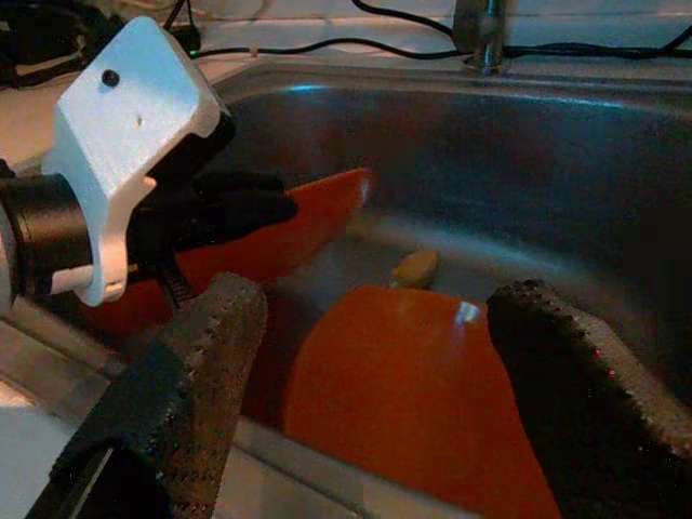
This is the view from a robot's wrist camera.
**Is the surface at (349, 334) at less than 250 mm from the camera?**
no

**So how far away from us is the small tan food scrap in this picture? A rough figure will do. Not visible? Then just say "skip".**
457 mm

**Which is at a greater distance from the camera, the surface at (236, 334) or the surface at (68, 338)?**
the surface at (68, 338)

